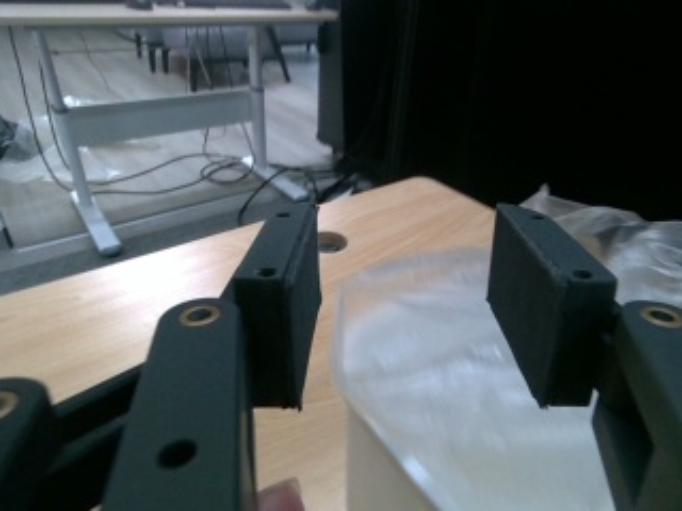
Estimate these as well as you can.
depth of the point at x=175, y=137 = 2.51 meters
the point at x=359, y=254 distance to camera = 0.54 meters
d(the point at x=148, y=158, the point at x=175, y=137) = 0.30 meters
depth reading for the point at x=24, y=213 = 1.77 meters
